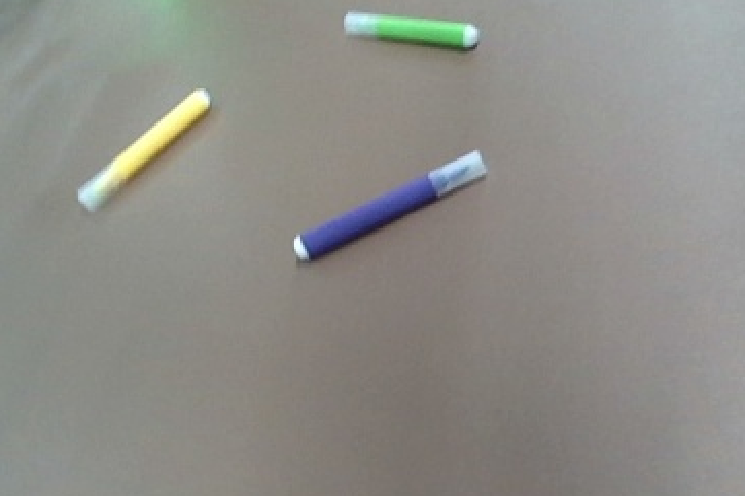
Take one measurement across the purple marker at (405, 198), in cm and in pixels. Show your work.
Physical span ~ 13.2 cm
Edge pixels: (295, 252), (482, 162)
Span in pixels = sqrt((482 - 295)**2 + (252 - 162)**2) = 208 px
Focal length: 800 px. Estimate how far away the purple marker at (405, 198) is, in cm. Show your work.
Distance = focal length * physical span / span in pixels = 800 * 13.2 / 208 = 50.8 cm
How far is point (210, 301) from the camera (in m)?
0.512
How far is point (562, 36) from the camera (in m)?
0.581
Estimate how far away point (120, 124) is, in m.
0.682
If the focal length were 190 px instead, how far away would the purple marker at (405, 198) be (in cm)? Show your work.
Distance = focal length * physical span / span in pixels = 190 * 13.2 / 208 = 12.1 cm
